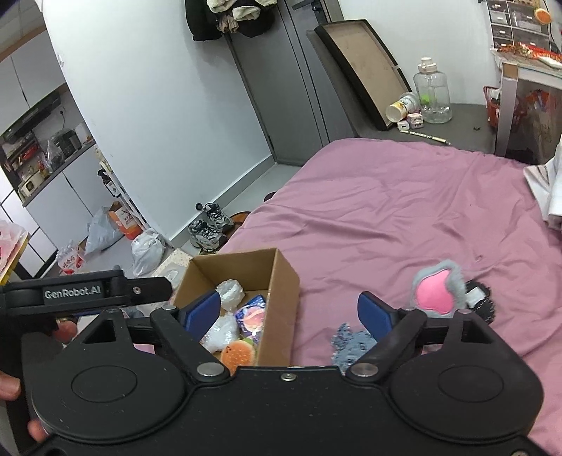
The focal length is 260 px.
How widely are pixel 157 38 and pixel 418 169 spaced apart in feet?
4.564

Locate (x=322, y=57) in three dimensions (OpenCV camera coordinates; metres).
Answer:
(0.108, -0.540, 0.684)

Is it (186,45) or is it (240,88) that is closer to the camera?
(186,45)

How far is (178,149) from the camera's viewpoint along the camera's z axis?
1.311 meters

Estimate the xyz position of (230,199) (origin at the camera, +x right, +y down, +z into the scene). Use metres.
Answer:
(-0.356, -0.199, 1.598)

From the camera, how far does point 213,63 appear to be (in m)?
1.264

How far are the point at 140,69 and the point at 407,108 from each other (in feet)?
4.107

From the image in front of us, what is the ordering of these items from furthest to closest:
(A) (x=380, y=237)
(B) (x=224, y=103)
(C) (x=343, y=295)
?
(B) (x=224, y=103), (A) (x=380, y=237), (C) (x=343, y=295)

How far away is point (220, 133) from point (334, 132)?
26.17 inches

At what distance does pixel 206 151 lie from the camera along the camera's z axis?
4.696ft

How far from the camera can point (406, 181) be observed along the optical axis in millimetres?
495

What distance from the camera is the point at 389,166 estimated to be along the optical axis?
0.547 metres

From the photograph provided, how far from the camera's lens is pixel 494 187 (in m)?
0.385

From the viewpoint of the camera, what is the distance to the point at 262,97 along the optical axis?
146.7 cm

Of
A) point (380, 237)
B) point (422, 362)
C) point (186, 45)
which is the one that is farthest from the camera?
point (186, 45)

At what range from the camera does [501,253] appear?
0.295 meters

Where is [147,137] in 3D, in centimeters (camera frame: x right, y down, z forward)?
(-73.4, -49.1, 117.1)

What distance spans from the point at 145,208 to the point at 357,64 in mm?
1228

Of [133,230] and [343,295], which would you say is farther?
[133,230]

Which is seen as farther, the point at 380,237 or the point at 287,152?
the point at 287,152

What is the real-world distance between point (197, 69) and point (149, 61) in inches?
11.74

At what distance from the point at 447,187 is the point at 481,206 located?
83 millimetres

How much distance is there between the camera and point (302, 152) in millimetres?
1606
